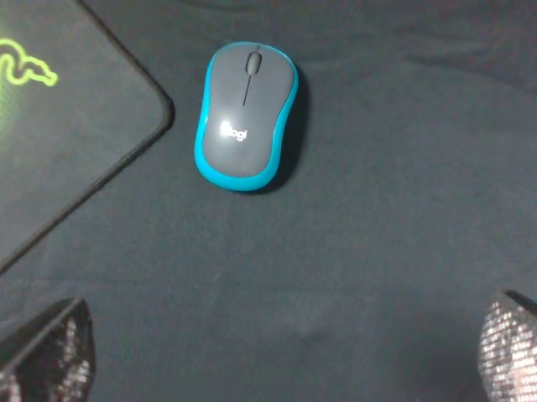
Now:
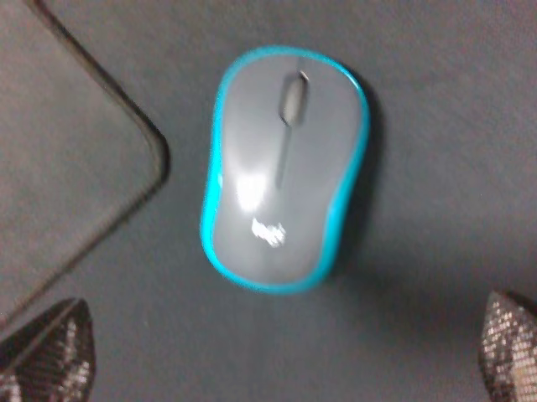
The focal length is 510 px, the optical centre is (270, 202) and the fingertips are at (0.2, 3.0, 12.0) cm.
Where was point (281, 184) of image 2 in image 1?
[245, 104]
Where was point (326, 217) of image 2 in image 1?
[274, 129]
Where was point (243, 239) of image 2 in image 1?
[221, 139]
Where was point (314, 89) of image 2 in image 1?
[265, 59]
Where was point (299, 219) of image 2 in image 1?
[257, 126]
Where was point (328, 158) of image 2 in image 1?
[274, 94]
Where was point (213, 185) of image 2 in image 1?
[203, 113]
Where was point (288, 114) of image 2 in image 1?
[249, 68]
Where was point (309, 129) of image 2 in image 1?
[263, 79]
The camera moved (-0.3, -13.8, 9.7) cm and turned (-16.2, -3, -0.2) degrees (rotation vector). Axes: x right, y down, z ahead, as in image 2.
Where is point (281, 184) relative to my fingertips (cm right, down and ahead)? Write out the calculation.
Same point in image 1: (245, 104)
Lens distortion: small
With the camera's turn undone = (245, 104) rotated by (16.2, 3, 0.2) degrees = (271, -59)
Disparity in y = -59 - 184 = -243 px
Pixels from centre = -59 - 202 = -261 px
Depth = (focal length * move down - pixels from centre * move ahead) / disparity = (510 * (-13.8) - (-261) * 9.7) / (-243) = (-7038 - (-2531.7)) / (-243) = -4506.3 / (-243) = 18.5 cm
Right of the camera = (x - centre x) * depth / focal length = (281 - 270) * 18.5 / 510 = 0.4 cm
Down from the camera = (y - centre y) * depth / focal length = (184 - 202) * 18.5 / 510 = -0.7 cm
From the fingertips = (right, down, depth) - fingertips = (0.4, -0.7, 18.5) - (0.2, 3.0, 12.0) = (0.2, -3.7, 6.5) cm
Is that point where the fingertips would close? no
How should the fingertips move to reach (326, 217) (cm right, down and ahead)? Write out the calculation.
Same point in image 1: (274, 129)
Lens distortion: small
With the camera's turn undone = (274, 129) rotated by (16.2, 3, 0.2) degrees = (303, -29)
Disparity in y = -29 - 217 = -246 px
Pixels from centre = -29 - 202 = -231 px
Depth = (focal length * move down - pixels from centre * move ahead) / disparity = (510 * (-13.8) - (-231) * 9.7) / (-246) = (-7038 - (-2240.7)) / (-246) = -4797.3 / (-246) = 19.5 cm
Right of the camera = (x - centre x) * depth / focal length = (326 - 270) * 19.5 / 510 = 2.1 cm
Down from the camera = (y - centre y) * depth / focal length = (217 - 202) * 19.5 / 510 = 0.6 cm
From the fingertips = (right, down, depth) - fingertips = (2.1, 0.6, 19.5) - (0.2, 3.0, 12.0) = (1.9, -2.4, 7.5) cm
Is that point where the fingertips would close? no
